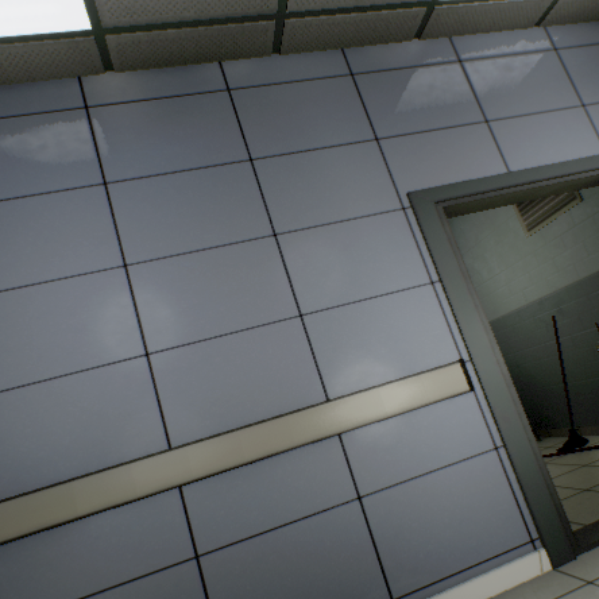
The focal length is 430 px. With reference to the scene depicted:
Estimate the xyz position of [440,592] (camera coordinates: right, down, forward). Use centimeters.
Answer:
(69, 143, 198)

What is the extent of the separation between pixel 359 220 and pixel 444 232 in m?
0.52

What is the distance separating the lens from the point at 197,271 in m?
2.31

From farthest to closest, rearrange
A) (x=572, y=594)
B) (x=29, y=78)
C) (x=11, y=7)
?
(x=29, y=78)
(x=11, y=7)
(x=572, y=594)

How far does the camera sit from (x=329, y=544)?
1.98 metres

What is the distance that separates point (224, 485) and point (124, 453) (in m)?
0.49

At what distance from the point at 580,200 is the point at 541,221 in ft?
1.67

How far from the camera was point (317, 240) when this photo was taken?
8.21 feet

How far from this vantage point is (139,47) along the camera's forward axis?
253 cm

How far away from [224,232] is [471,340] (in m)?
1.51

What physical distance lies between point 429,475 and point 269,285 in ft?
4.30

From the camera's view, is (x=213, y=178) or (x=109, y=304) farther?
(x=213, y=178)

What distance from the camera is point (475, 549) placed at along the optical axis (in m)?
2.09

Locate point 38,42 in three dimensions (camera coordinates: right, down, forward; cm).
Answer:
(-134, -130, 233)

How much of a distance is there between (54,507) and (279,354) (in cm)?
123

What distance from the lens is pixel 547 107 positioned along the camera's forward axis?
3.16m

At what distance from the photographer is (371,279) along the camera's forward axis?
2480 mm

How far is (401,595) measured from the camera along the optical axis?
196cm

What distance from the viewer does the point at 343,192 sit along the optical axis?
104 inches

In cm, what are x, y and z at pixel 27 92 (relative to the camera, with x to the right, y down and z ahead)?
(-150, -113, 248)

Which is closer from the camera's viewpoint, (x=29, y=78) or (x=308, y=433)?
(x=308, y=433)

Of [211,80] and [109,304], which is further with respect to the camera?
[211,80]

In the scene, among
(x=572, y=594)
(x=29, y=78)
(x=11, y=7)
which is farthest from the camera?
(x=29, y=78)
